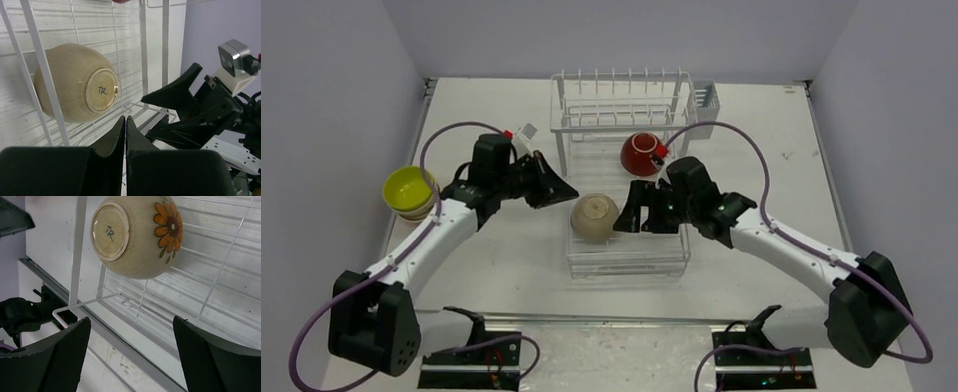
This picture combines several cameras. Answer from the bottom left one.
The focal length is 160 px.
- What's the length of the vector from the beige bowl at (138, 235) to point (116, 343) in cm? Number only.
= 26.2
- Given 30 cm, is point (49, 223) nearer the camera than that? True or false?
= False.
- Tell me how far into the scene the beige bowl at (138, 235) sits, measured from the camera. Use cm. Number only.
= 15.5
